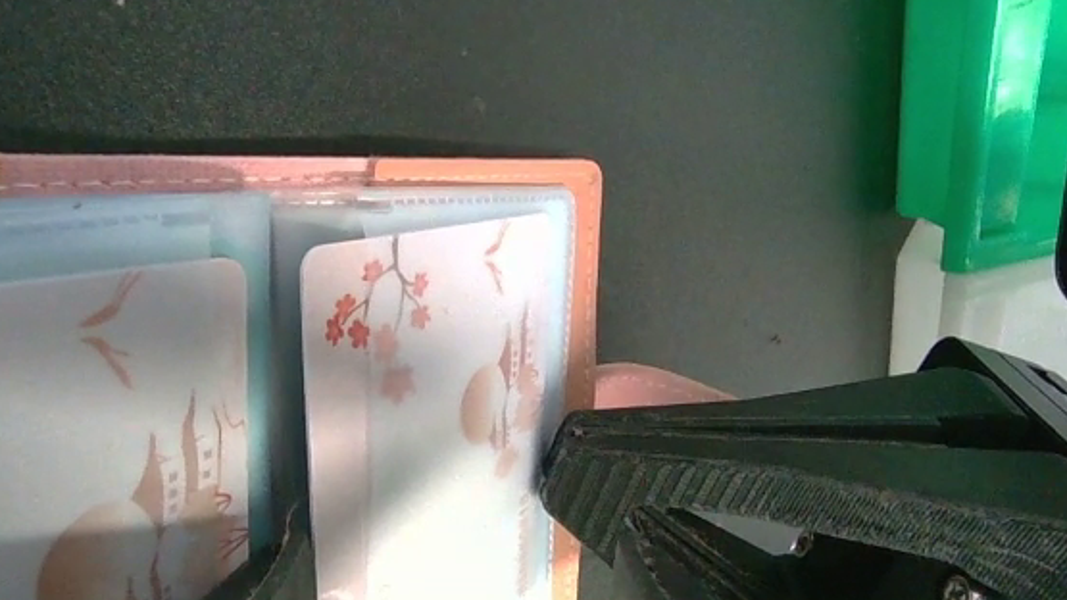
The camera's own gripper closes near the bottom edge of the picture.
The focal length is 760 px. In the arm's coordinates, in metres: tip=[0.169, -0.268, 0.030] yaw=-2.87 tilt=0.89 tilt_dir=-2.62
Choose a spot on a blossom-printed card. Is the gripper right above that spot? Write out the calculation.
Blossom-printed card: at (47, 475)
Where the gripper would land: (391, 548)
Offset right in the picture ≈ -0.043 m
Offset up in the picture ≈ 0.027 m
Picture right, in the arm's axes = (cos(yaw), sin(yaw)) = (cos(-2.87), sin(-2.87)) = (-0.963, -0.268)
Picture up, in the arm's axes = (-sin(yaw), cos(yaw)) = (0.268, -0.963)
Move = offset right * picture right + offset up * picture up = -0.043 * (-0.963, -0.268) + 0.027 * (0.268, -0.963) = (0.049, -0.014) m
Goal = tip + move = (0.169, -0.268) + (0.049, -0.014) = (0.218, -0.282) m
Distance to move = sqrt(0.049^2 + (-0.014)^2) = 0.051 m
Lined up (within 0.02 m)? 0.051 >= 0.02, so no
